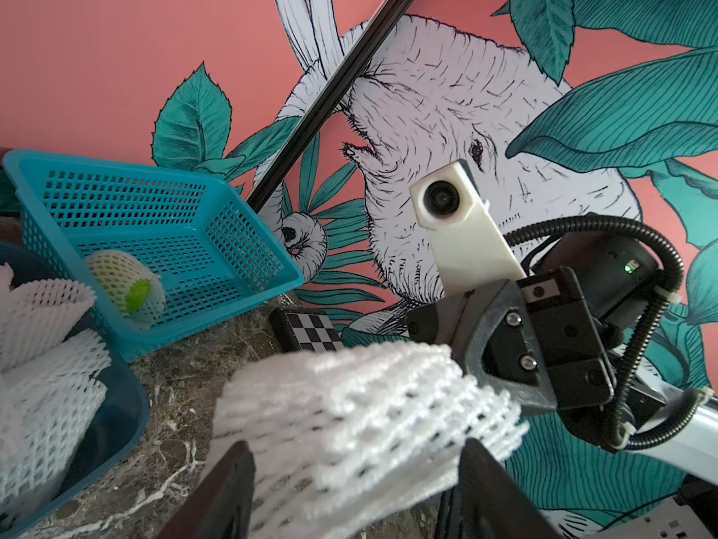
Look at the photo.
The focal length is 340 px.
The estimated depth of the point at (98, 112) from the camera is 17.7in.
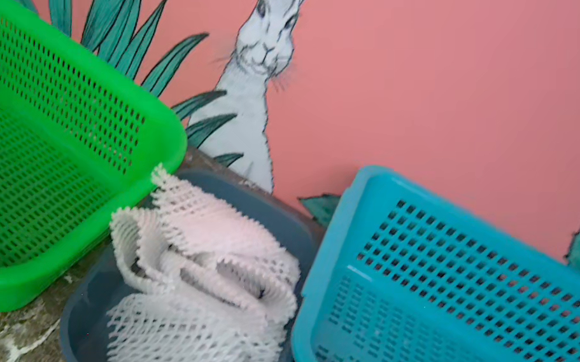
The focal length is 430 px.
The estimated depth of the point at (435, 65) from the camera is 19.1in.
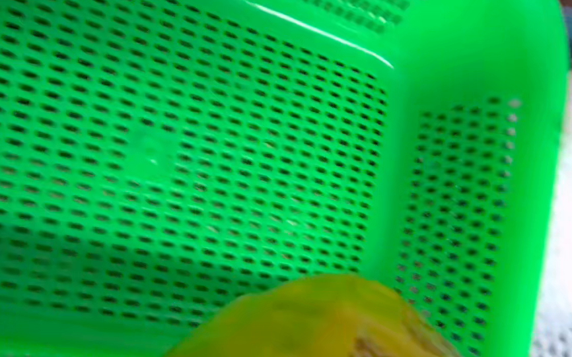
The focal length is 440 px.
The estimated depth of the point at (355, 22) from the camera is 11.0in.
